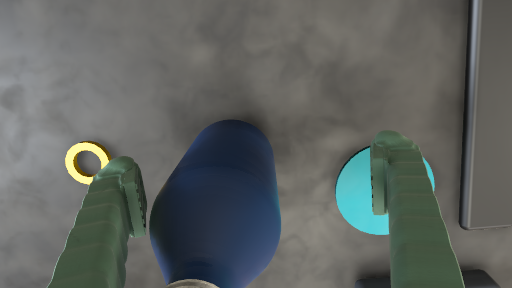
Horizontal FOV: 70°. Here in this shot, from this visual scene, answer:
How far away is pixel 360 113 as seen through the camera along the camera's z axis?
0.322 metres

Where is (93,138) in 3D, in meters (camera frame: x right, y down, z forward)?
(-0.147, -0.005, 0.331)

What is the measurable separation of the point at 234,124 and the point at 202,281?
177 millimetres

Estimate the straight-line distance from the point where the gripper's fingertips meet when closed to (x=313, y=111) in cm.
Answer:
11.3

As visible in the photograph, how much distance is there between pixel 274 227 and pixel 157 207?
0.208 feet

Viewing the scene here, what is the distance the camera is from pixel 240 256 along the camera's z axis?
16.6 centimetres

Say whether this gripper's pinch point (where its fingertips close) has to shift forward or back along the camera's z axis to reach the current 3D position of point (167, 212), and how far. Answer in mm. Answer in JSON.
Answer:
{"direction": "back", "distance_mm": 50}

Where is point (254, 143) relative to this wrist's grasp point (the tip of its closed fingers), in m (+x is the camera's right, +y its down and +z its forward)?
(-0.001, -0.019, 0.034)

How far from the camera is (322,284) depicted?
1.210 feet

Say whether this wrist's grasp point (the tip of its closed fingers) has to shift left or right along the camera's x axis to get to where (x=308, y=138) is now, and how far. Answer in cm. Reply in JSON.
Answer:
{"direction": "right", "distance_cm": 4.7}

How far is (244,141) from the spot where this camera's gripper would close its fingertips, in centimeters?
3.3

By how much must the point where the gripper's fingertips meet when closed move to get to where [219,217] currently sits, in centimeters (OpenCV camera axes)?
(-1.7, 1.6, -6.1)

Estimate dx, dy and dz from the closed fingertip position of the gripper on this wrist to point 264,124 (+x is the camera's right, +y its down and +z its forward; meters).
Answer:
(0.008, -0.036, 0.093)

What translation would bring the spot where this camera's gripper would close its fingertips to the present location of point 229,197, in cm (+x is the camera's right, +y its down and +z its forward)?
(-1.3, 0.8, -5.1)

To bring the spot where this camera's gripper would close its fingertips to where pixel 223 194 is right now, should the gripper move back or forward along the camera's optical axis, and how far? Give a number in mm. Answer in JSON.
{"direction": "back", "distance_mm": 50}

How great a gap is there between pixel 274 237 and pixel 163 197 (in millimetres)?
63

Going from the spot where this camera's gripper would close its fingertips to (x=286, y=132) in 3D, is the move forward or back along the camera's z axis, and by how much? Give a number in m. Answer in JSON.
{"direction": "forward", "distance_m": 0.094}

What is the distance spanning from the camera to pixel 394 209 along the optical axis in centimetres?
13.9

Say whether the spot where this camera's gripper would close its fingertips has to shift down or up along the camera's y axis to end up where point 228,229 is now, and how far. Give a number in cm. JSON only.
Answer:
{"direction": "down", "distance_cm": 2.1}

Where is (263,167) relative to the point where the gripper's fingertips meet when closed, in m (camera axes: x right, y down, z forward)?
(0.005, -0.004, -0.001)
